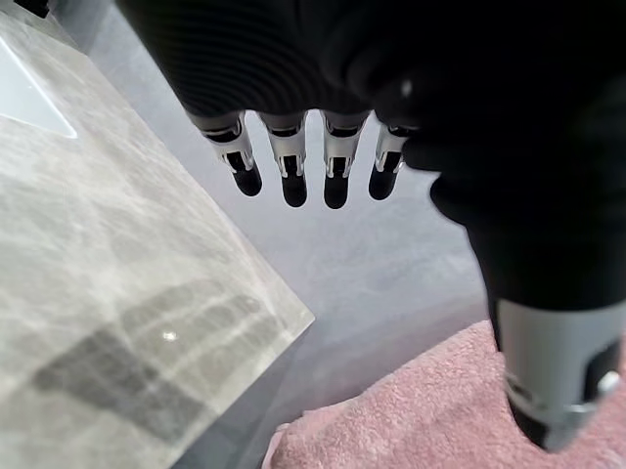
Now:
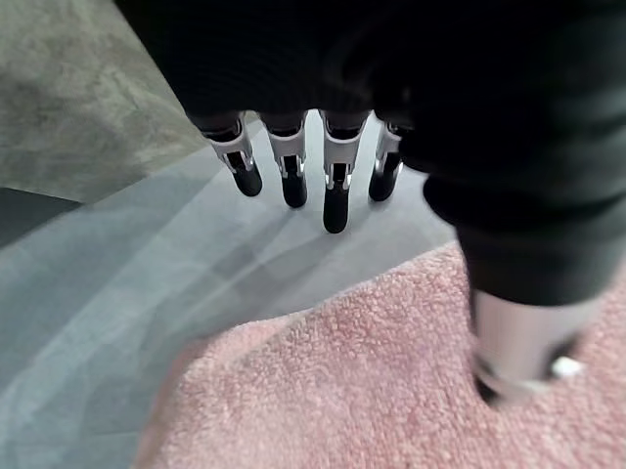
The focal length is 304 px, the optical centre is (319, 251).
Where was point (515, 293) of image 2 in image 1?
on the gripper
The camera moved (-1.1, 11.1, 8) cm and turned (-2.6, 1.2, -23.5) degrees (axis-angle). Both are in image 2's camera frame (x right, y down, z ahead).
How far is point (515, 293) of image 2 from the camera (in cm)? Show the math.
Same point in image 1: it moves with the camera, so can't triangulate
Depth by eye ≈ 7.8 cm
